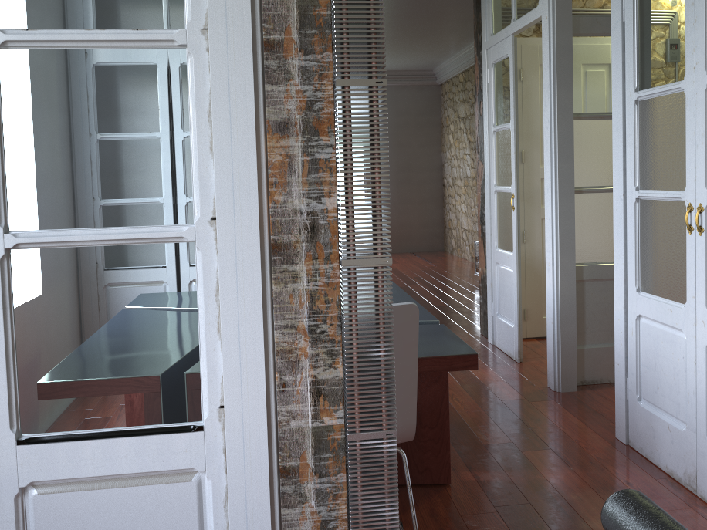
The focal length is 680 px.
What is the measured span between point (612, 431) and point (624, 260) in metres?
0.88

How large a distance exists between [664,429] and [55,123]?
8.55ft

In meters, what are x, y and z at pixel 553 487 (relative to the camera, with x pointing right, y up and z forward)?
(0.81, -0.90, 2.82)

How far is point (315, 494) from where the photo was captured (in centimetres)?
161

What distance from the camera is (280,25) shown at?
1466mm

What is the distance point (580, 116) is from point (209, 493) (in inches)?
124

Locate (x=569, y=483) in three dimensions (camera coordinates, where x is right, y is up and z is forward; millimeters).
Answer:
(884, -892, 2857)

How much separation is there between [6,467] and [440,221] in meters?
10.2

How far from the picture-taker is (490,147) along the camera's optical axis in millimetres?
4932

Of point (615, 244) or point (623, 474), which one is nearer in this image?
point (623, 474)

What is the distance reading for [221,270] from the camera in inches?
60.2

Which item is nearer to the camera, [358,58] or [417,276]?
[358,58]

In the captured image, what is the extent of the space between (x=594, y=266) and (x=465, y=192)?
6.18 m

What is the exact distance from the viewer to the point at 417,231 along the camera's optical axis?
1144 cm

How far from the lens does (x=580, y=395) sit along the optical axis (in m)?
3.93

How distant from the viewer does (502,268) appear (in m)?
4.86

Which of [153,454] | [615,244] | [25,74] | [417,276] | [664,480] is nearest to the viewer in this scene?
[25,74]

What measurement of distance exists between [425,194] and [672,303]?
8.71m

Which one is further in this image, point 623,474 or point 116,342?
point 623,474

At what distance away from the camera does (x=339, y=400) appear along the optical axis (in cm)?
158

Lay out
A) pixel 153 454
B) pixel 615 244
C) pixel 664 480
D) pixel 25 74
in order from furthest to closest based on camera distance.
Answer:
pixel 615 244 → pixel 664 480 → pixel 153 454 → pixel 25 74

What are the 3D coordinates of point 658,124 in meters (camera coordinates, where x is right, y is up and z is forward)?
(1.27, 0.58, 2.79)

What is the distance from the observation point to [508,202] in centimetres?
467
